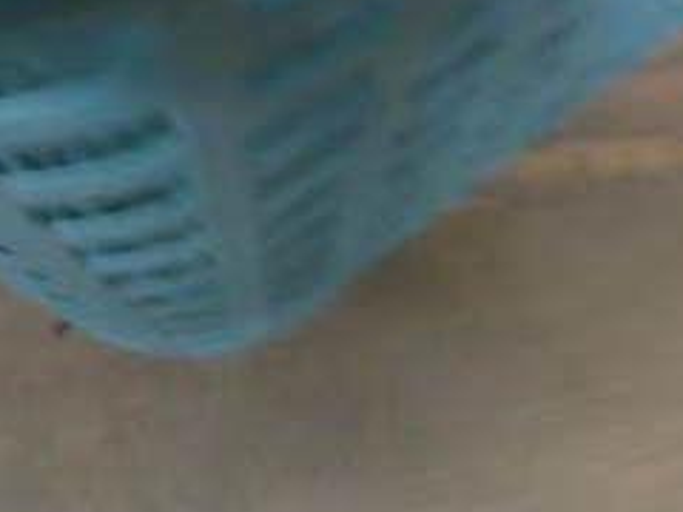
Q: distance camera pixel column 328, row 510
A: About 31.2cm.
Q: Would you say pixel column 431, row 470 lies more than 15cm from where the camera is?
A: yep
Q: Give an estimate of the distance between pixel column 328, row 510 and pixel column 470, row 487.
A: They're about 5.0cm apart.
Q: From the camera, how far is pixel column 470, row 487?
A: It's about 31.6cm away.
